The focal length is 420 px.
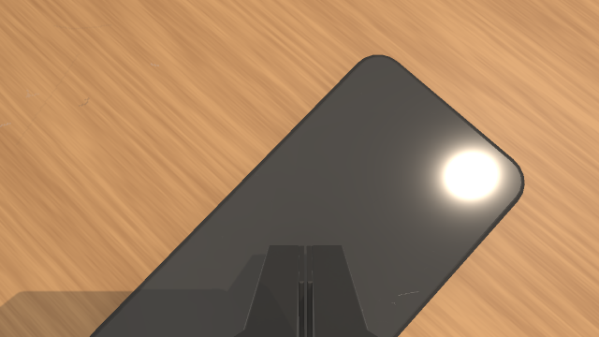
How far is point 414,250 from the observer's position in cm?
14.0

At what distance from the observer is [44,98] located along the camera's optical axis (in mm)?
164

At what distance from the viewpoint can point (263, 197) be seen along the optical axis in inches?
5.71

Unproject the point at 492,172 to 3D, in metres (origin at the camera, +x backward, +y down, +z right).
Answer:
(-0.143, 0.001, 0.067)

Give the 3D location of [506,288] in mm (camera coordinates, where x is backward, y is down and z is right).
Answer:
(-144, 42, 72)

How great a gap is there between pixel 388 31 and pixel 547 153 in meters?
0.074

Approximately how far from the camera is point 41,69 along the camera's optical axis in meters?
0.166

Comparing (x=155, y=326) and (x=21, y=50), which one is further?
(x=21, y=50)

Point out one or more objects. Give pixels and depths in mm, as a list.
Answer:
- phone [349, 192]: 144 mm

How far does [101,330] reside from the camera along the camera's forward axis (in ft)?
0.458

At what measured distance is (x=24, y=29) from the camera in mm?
169

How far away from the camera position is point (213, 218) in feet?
0.474

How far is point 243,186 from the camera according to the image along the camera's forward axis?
0.479 feet

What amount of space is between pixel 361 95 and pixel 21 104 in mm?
133

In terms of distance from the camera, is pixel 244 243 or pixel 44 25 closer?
pixel 244 243

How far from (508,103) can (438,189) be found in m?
0.046

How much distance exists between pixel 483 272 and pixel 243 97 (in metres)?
0.108
